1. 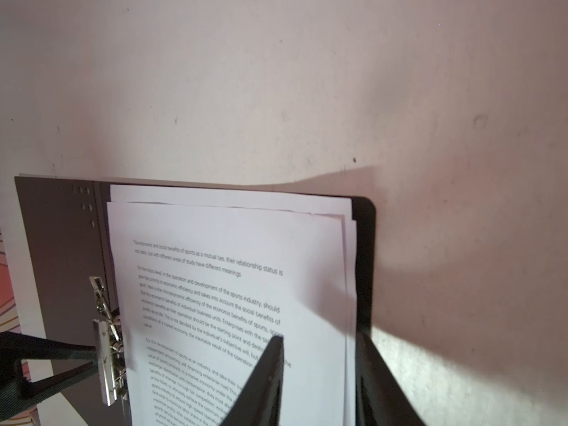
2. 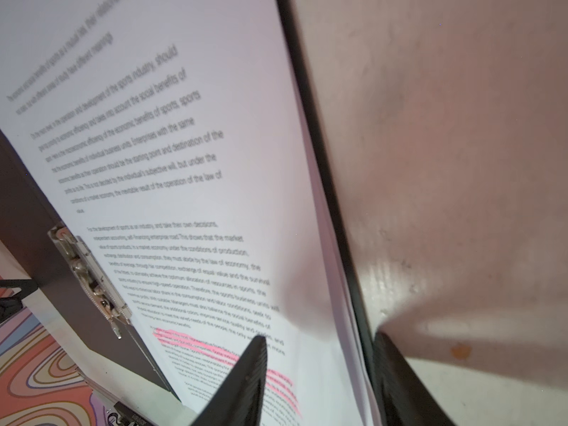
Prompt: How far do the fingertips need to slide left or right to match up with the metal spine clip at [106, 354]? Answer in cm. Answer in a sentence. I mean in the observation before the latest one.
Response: Taken left-right from the claw, the metal spine clip at [106, 354] is located 18.1 centimetres left.

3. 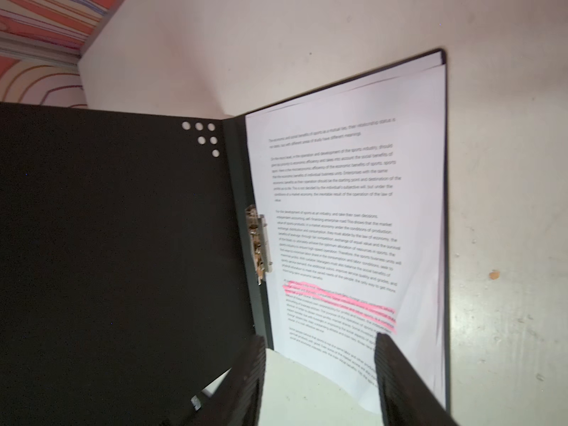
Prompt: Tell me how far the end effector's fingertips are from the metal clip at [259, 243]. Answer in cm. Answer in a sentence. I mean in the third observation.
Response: Distance from the claw tips to the metal clip at [259, 243] is estimated at 23.6 centimetres.

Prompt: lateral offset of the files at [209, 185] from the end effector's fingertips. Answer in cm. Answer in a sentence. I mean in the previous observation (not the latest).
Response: Centering the tool tip on the files at [209, 185] calls for a sideways translation of 3.9 centimetres left.

